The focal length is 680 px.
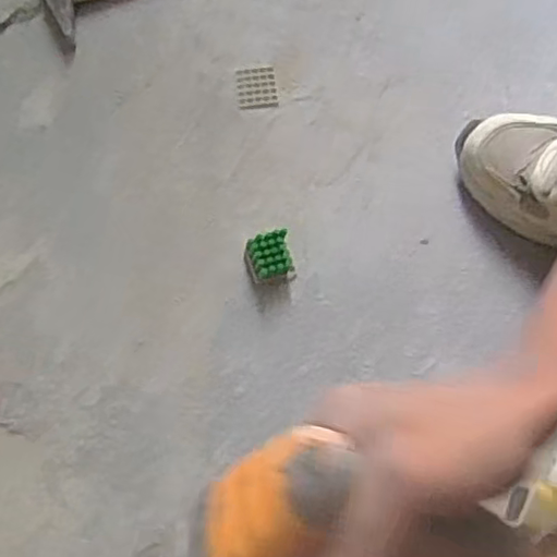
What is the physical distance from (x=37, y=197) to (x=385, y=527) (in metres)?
0.489

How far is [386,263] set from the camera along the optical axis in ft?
2.095

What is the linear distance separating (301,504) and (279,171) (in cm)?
42.0

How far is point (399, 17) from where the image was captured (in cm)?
70.1

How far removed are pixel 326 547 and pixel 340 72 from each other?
1.687 ft

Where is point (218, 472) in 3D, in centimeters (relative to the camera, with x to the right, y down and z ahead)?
(-5.2, 16.7, 59.0)

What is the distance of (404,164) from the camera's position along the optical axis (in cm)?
65.9

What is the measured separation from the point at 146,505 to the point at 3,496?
0.123 metres

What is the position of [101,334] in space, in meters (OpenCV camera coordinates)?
(-0.162, 0.050, 0.618)

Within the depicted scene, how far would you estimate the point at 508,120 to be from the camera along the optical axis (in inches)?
24.21

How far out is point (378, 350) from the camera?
2.017 feet

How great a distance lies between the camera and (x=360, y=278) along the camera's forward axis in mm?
635

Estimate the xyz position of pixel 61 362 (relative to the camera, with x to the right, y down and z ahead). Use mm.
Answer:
(-196, 75, 612)

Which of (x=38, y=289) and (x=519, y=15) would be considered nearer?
(x=38, y=289)

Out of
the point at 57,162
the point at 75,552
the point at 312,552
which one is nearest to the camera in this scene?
the point at 312,552

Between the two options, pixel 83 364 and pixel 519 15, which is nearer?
pixel 83 364

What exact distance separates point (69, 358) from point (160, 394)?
9.0cm

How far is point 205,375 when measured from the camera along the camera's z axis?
0.613 metres

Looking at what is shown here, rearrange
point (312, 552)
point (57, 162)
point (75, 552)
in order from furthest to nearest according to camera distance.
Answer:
1. point (57, 162)
2. point (75, 552)
3. point (312, 552)

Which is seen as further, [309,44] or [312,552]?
[309,44]

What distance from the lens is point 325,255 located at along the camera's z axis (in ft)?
2.098

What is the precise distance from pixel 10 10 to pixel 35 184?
0.196 m

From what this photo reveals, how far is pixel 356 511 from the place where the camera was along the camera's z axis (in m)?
0.284
